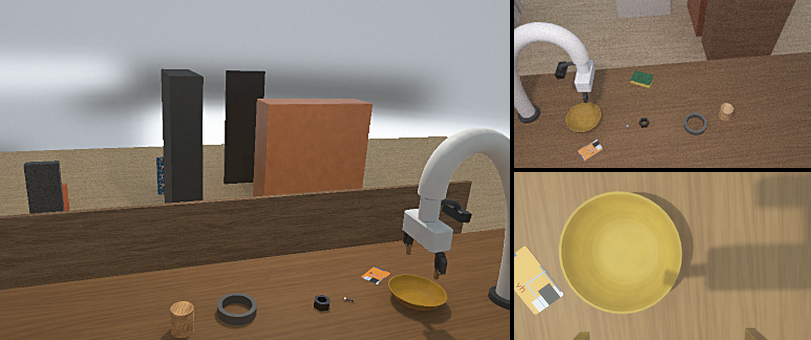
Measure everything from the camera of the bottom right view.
I want to know how far the spot at (766, 329) is from the camera. Give it in mm. Answer: 280
What's the range from the camera to the spot at (660, 264), in mm? Answer: 257
What is the depth value of the spot at (664, 258), in mm? Answer: 253
what is distance of the card at (533, 282) to the camera
Give it in mm. Answer: 271
Report the point-to-point distance between the card at (533, 282) and the bowl at (620, 252). Give it in mm. Answer: 131
depth from camera for the bowl at (620, 252)
Give it in mm. Answer: 262
